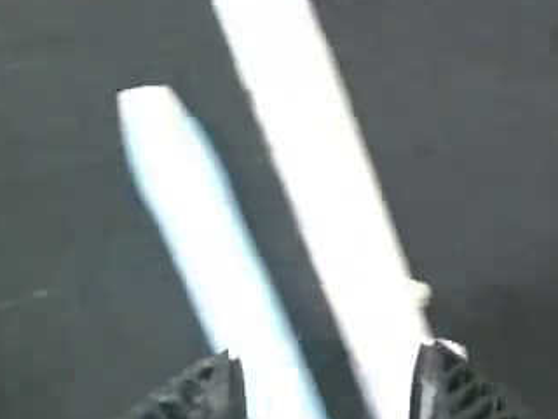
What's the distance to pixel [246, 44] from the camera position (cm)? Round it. 15
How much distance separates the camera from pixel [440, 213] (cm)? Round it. 16
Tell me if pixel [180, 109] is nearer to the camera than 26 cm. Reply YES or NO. YES
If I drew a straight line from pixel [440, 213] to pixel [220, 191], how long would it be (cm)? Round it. 4
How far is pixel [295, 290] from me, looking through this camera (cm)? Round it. 15
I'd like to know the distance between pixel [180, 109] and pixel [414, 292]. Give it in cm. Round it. 6
